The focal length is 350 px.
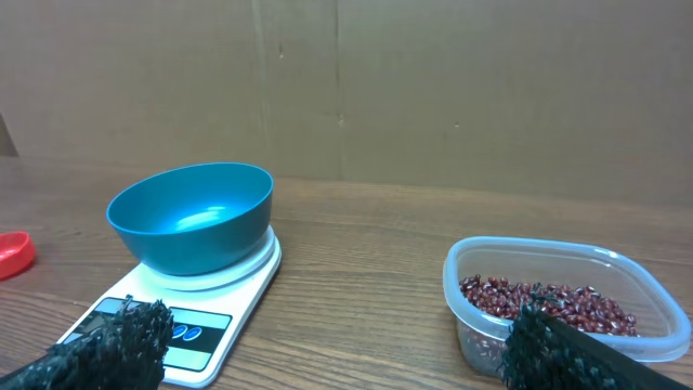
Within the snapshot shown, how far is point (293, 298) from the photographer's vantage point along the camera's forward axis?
37.3 cm

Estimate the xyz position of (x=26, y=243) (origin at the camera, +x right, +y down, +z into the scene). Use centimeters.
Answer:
(-38.5, 6.1, 42.3)

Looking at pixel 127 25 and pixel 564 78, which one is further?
pixel 127 25

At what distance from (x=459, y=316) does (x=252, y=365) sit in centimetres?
17.7

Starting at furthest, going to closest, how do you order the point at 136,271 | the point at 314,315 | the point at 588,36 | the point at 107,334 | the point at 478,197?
the point at 478,197, the point at 588,36, the point at 136,271, the point at 314,315, the point at 107,334

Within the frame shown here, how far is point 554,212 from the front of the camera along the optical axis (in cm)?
52.1

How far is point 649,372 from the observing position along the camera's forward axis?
0.061 metres

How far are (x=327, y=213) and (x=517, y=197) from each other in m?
0.311

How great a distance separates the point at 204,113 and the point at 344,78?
0.932ft

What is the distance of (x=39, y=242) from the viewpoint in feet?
1.602

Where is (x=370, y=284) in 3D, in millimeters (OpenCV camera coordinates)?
(30, 101, 389)

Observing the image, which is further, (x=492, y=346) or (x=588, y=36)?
(x=588, y=36)

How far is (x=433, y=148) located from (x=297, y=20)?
0.988ft

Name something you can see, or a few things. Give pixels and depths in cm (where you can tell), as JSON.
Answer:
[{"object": "white scale", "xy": [246, 297], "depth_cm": 34.3}, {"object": "bright blue bowl", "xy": [193, 218], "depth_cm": 44.2}, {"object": "clear plastic tub", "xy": [563, 298]}]

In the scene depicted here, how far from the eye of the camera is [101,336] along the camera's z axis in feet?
0.229

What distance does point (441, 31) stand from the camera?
51.1 centimetres

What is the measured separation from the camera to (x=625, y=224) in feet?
1.595

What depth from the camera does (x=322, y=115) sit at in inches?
23.98
